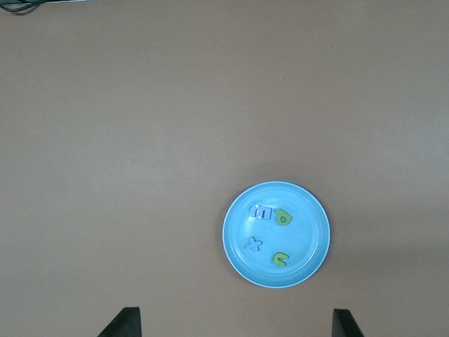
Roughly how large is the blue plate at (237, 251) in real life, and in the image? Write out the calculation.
Actual span ~ 20.0 cm
Edge pixels: (222, 234), (330, 234)
Apparent span = 330 - 222 = 108 px
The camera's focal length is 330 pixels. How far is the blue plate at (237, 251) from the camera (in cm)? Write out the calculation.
Depth = focal length * actual span / apparent span = 330 * 20.0 / 108 = 61.1 cm
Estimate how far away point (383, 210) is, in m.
0.624
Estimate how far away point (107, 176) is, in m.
0.632
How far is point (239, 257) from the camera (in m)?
0.622
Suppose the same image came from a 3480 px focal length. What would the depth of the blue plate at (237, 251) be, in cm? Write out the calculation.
Depth = focal length * actual span / apparent span = 3480 * 20.0 / 108 = 644.4 cm
